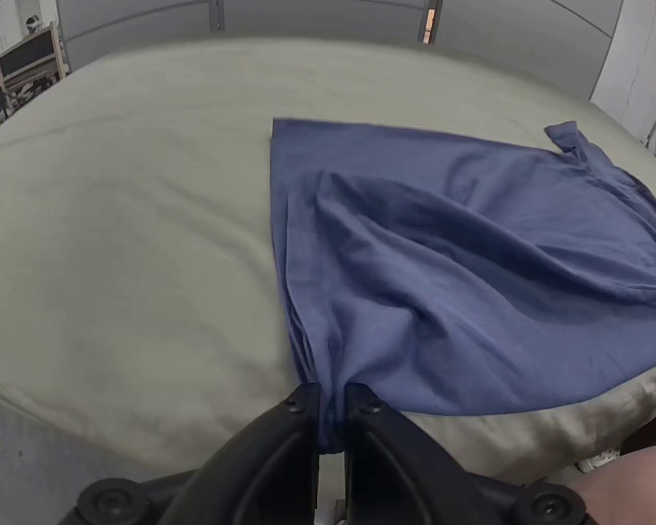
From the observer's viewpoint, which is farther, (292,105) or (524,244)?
(292,105)

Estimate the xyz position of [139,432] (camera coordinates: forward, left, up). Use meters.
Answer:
(0.115, 0.096, -0.086)

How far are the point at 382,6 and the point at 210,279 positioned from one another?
1488 mm

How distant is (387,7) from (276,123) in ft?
4.256

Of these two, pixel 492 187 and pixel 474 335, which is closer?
pixel 474 335

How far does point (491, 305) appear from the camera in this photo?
164mm

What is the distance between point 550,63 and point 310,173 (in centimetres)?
185.7

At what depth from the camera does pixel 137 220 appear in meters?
0.196

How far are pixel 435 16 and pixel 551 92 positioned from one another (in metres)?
0.747

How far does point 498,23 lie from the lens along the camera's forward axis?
995 mm

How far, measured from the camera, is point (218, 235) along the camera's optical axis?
0.193 m

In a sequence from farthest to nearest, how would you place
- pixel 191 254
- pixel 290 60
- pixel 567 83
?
pixel 567 83, pixel 290 60, pixel 191 254

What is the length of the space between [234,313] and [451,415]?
0.421ft

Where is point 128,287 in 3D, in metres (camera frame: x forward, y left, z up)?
(0.162, 0.127, -0.016)

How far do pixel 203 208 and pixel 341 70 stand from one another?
1.250 feet

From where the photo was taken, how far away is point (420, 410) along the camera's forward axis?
0.130 m

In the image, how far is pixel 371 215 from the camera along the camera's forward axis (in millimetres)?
201

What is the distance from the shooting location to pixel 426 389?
0.136 metres

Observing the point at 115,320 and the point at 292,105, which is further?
the point at 292,105

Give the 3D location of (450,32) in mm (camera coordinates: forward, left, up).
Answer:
(1076, -591, 1120)

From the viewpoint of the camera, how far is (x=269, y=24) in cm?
108.0

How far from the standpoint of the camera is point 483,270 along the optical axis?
185mm

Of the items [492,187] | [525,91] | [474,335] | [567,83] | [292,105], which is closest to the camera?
[474,335]
